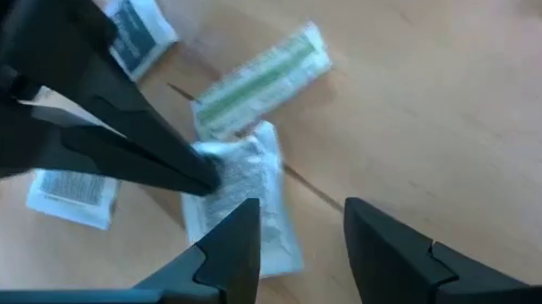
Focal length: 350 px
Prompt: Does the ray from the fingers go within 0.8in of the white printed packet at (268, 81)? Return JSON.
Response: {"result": false}

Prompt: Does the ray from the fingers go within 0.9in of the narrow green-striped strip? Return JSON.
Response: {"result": false}

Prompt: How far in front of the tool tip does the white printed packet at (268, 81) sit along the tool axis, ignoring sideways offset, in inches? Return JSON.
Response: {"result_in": 1.6}

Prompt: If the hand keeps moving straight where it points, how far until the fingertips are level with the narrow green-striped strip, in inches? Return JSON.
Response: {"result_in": 1.7}

